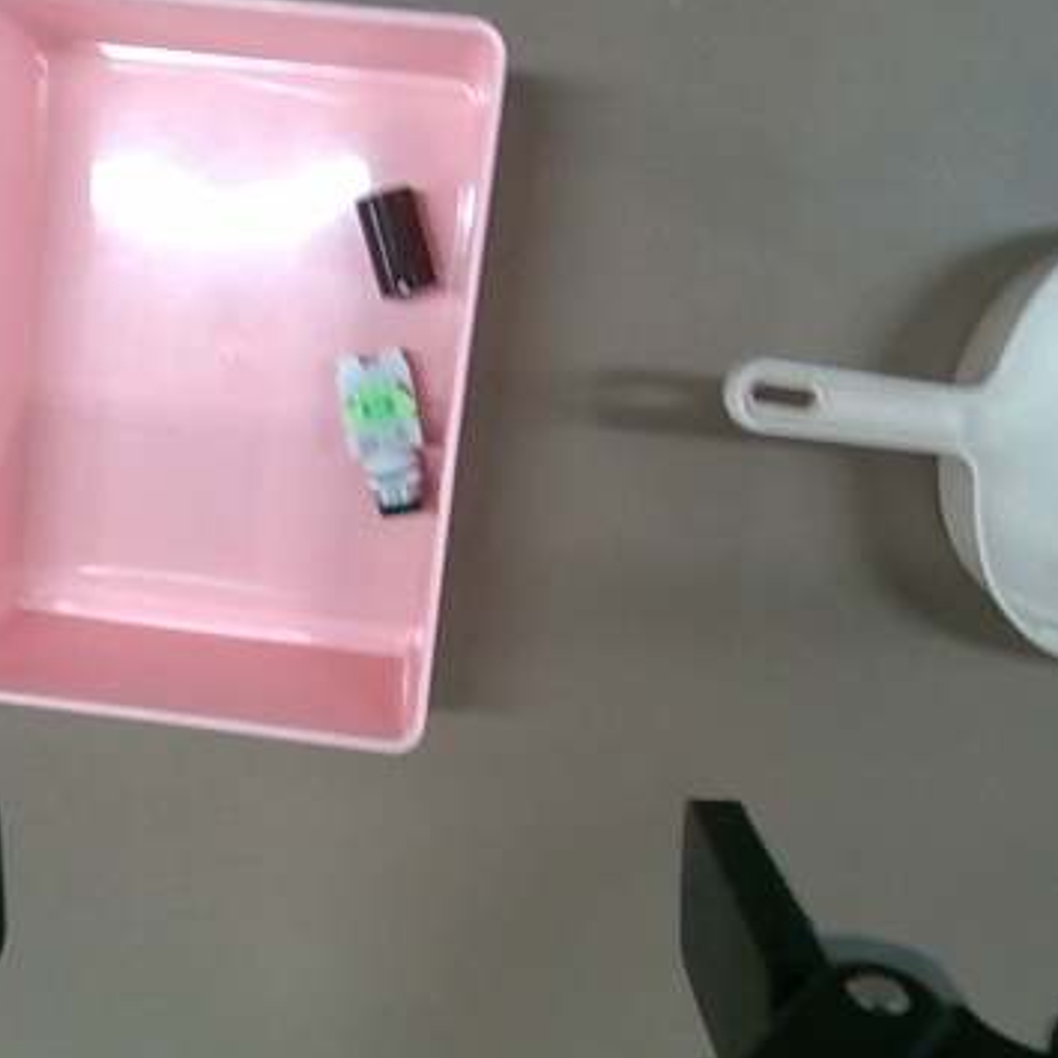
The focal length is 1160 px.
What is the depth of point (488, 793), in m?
0.629
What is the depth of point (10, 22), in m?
0.545
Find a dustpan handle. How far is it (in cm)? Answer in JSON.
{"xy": [787, 401], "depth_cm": 59.0}
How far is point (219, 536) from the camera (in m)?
0.615
